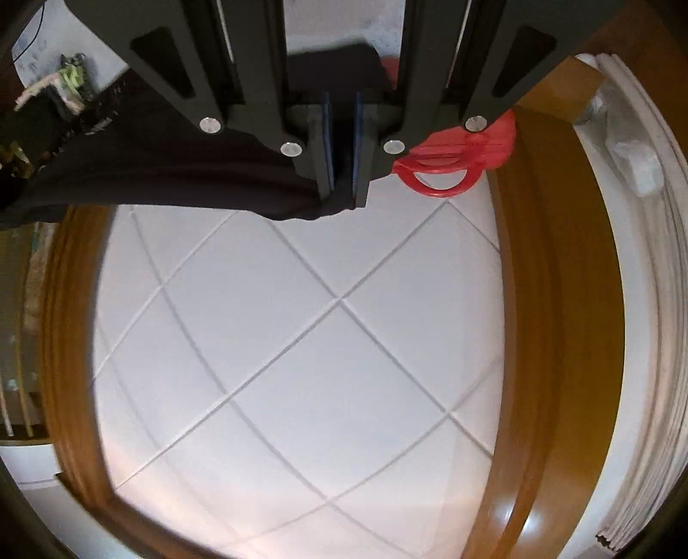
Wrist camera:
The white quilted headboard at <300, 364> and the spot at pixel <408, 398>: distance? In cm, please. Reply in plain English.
The vector from the white quilted headboard at <300, 364> to the spot at pixel <408, 398> has a length of 30 cm.

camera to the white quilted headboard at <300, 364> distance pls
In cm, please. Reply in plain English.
Along the camera's viewing axis, the white quilted headboard at <300, 364> is 65 cm out.

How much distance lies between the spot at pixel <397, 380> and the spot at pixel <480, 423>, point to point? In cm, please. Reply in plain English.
The segment joining the spot at pixel <397, 380> and the spot at pixel <480, 423> has a length of 28 cm.

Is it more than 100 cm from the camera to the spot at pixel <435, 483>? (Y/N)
N.

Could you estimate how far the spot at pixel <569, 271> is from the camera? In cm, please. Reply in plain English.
The estimated depth of the spot at pixel <569, 271> from the camera is 57 cm.

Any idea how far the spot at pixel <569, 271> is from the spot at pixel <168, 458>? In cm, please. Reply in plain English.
The spot at pixel <569, 271> and the spot at pixel <168, 458> are 143 cm apart.

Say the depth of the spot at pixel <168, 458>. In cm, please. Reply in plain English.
Seen from the camera, the spot at pixel <168, 458> lies at a depth of 59 cm.

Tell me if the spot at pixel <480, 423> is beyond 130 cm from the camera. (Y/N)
N.

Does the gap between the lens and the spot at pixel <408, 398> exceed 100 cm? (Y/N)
N.

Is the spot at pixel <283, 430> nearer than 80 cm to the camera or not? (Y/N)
Y.

